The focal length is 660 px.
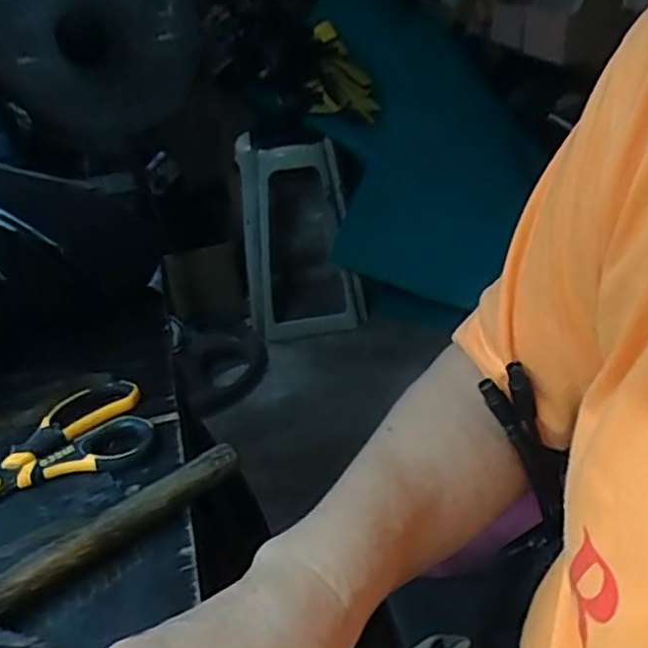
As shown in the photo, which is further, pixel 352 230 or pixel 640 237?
pixel 352 230

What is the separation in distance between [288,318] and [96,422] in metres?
1.53

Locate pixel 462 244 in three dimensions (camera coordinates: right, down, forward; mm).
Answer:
(404, -234, 1920)

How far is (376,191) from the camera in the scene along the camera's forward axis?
179.7 centimetres

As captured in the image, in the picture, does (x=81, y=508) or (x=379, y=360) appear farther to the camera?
(x=379, y=360)

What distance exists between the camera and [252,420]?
1579 mm

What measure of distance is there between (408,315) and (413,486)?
158.6cm

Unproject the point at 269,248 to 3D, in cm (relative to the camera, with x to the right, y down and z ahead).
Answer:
(-15.2, -21.3, 183.7)

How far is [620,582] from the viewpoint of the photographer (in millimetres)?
210

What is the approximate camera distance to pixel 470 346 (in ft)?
1.23

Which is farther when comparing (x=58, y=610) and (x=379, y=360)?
(x=379, y=360)

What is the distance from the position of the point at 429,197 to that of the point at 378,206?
17.0cm

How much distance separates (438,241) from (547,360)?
162.8 centimetres

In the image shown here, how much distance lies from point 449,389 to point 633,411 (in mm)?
151

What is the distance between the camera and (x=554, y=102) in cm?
183.0

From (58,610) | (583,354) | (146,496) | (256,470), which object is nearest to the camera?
(583,354)

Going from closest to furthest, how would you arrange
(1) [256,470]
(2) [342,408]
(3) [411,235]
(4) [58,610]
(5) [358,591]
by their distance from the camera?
(5) [358,591], (4) [58,610], (1) [256,470], (2) [342,408], (3) [411,235]

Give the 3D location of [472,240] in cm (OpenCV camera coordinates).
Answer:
(43.7, -24.6, 192.5)

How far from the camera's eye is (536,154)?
1961 mm

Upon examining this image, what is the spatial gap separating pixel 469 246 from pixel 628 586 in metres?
1.78

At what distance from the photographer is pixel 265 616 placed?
24.3cm

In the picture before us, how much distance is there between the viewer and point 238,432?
1533 millimetres

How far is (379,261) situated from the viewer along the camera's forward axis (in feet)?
6.08
